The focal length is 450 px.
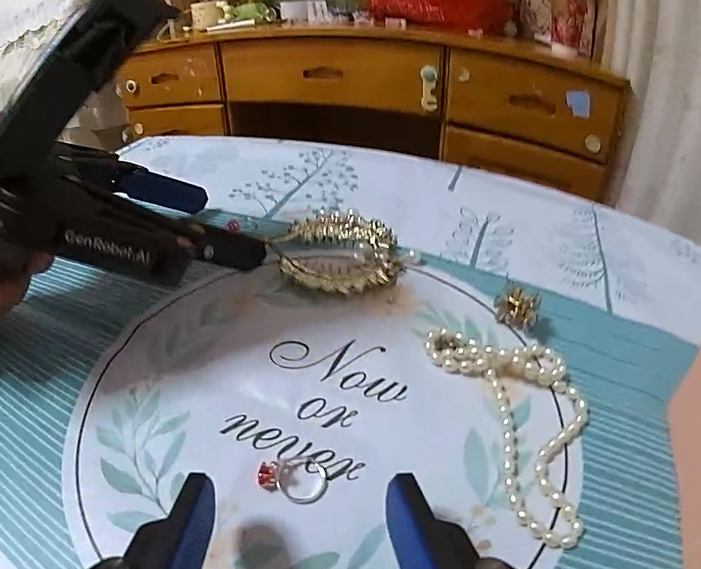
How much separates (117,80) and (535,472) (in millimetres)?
1359

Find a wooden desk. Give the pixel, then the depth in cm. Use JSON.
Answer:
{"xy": [372, 78], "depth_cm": 84.1}

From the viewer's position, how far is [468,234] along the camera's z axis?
0.267m

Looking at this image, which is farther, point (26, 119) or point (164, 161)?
point (164, 161)

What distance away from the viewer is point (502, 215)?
0.290 metres

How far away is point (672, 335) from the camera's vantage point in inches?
7.97

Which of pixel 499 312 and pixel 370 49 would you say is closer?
pixel 499 312

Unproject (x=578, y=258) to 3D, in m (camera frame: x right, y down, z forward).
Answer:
(0.142, -0.021, 0.254)

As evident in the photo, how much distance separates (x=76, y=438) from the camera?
14.6cm

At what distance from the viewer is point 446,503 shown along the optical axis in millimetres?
131

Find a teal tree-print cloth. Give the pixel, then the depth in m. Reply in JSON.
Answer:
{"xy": [372, 180], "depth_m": 0.326}

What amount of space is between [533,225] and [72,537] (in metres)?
0.304

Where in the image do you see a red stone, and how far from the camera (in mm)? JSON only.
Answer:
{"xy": [299, 482], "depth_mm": 137}

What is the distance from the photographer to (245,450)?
0.480 ft

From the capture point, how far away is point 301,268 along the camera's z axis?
223mm

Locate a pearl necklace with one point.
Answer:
[532, 434]

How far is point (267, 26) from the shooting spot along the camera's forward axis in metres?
0.915

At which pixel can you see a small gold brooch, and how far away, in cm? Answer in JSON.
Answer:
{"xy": [517, 307], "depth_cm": 19.5}

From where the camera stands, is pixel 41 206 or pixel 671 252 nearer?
pixel 41 206

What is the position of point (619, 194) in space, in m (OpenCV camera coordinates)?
(0.496, -0.187, 0.711)

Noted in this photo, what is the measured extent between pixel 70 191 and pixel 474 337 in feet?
0.593

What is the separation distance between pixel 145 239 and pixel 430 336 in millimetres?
124
